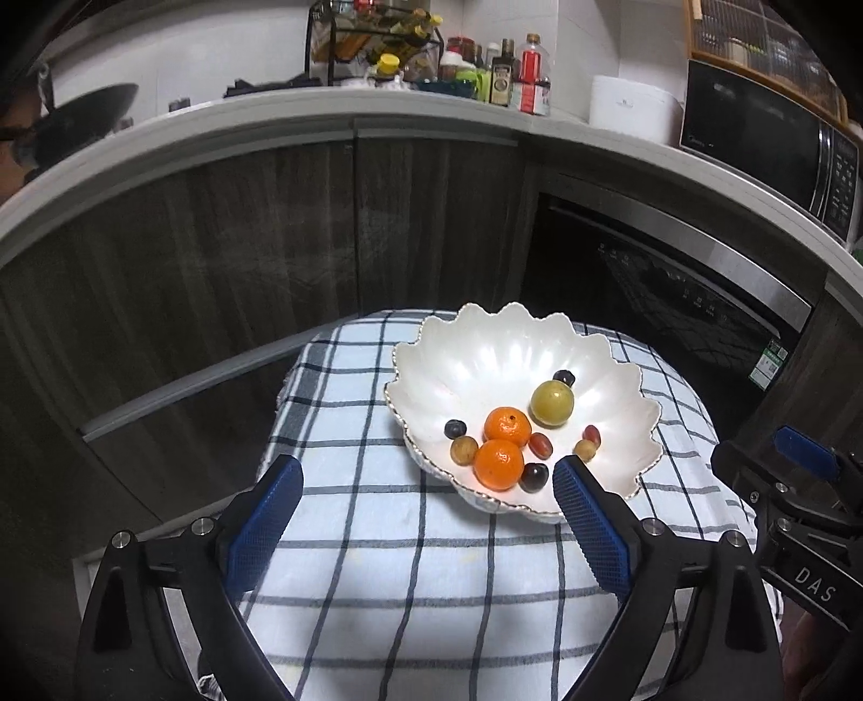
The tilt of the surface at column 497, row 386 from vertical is 87°.
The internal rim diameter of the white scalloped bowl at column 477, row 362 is 27.2 centimeters.
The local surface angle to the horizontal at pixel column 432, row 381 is 42°.
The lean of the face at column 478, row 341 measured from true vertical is 41°.
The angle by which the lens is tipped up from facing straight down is 52°.
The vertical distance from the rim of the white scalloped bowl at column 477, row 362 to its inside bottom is 6.2 centimeters.
